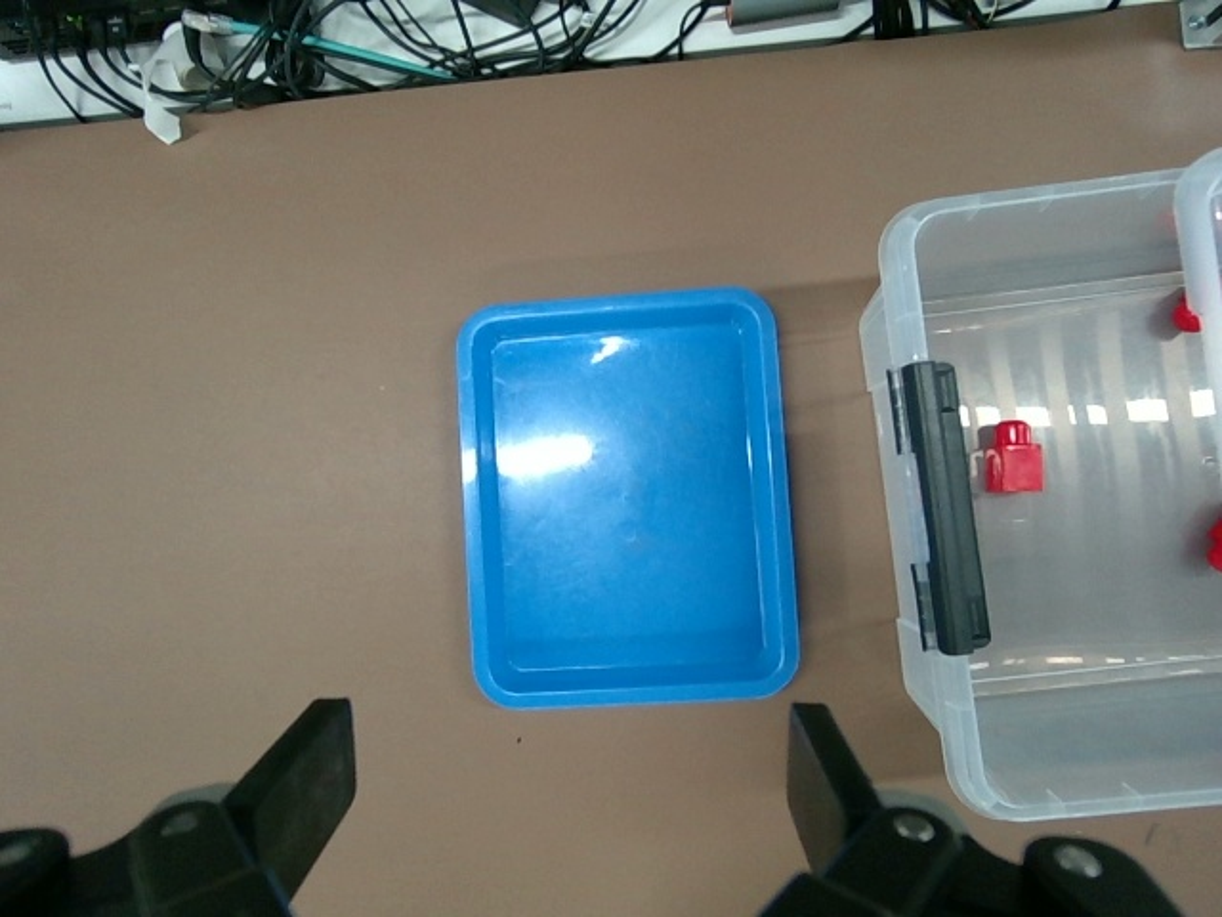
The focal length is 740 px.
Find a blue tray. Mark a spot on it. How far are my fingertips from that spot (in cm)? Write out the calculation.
Where the fingertips would meet: at (570, 746), depth ≈ 16.4 cm
Blue tray: at (625, 486), depth ≈ 63.0 cm
Ahead = object depth - fingertip depth = 63.0 - 16.4 = 46.6 cm
Right of the fingertips ≈ 1.7 cm
Down from the fingertips ≈ -4.6 cm
Straight-line distance = sqrt(ahead^2 + right^2 + down^2) = sqrt(46.6^2 + 1.7^2 + (-4.6)^2) = 46.9 cm
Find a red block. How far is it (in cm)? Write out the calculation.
Pixel: (1016, 459)
Opposite edges: (1014, 421), (1014, 491)
Apparent size = 491 - 421 = 70 px
Real size ≈ 5.6 cm
Distance = focal length * real size / apparent size = 740 * 5.6 / 70 = 59.2 cm
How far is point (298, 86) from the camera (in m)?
0.66
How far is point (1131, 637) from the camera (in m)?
0.60
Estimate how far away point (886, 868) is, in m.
0.10
